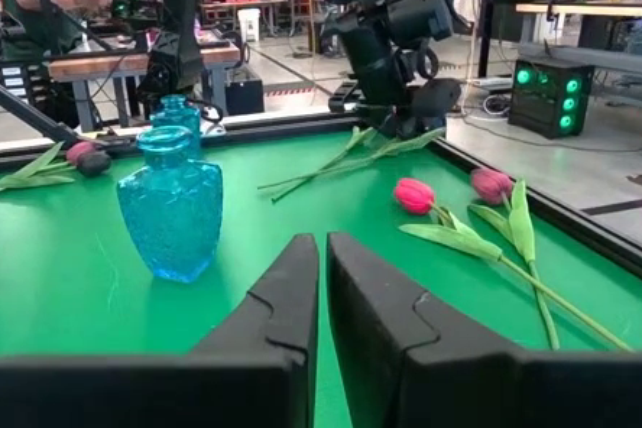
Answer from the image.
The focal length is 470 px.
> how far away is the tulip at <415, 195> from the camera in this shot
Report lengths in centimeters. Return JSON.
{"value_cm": 49}
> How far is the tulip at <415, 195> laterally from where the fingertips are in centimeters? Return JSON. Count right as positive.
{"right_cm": 14}
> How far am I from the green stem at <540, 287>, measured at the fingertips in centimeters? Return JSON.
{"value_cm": 32}
